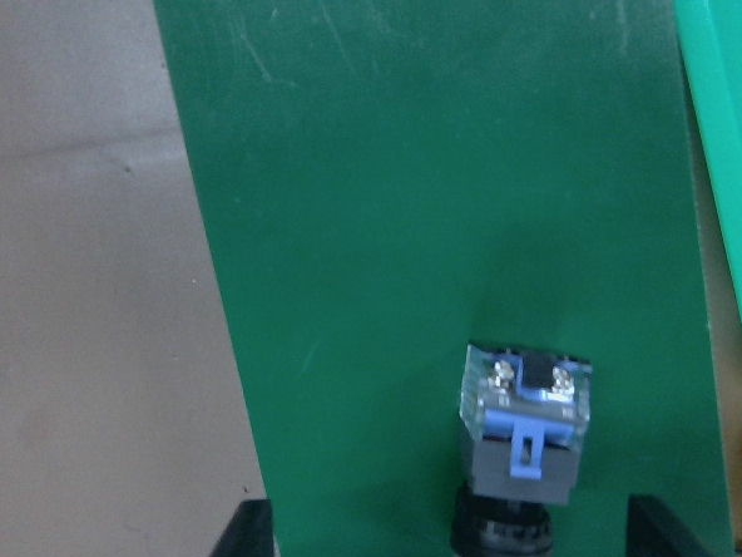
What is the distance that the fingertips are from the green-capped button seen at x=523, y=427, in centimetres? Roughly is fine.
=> approx. 3 cm
